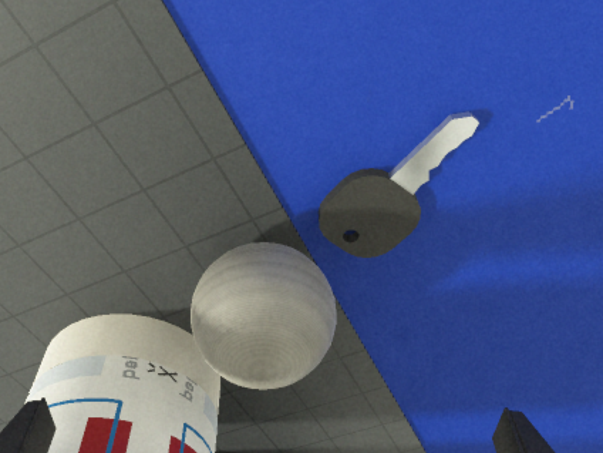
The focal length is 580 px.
Which one's further back, the spot at pixel 283,106 or the spot at pixel 433,305? Use a full sentence.
Checking the spot at pixel 283,106 against the spot at pixel 433,305, the farther from the camera turns out to be the spot at pixel 433,305.
how far away is the spot at pixel 159,381 from the camera in this shot
Use a full sentence.
The range from the camera to the spot at pixel 159,381 is 14.5 cm.
Is the spot at pixel 441,40 nearer than 8 cm to the camera or not? Write 1 for yes and 0 for no.
0
What's the depth of the ball near 263,315 in this frame? Use a full sentence.
From the lens, the ball near 263,315 is about 11.9 cm away.
How far back from the lens is the key near 387,194? Use a full sentence.
The range from the camera to the key near 387,194 is 13.5 cm.
Are the camera and the spot at pixel 580,153 separated by more than 6 cm? Write 1 for yes and 0 for no.
1
Where along the depth axis is the spot at pixel 545,91, counting from the camera? Use a full sentence.
Seen from the camera, the spot at pixel 545,91 lies at a depth of 12.5 cm.
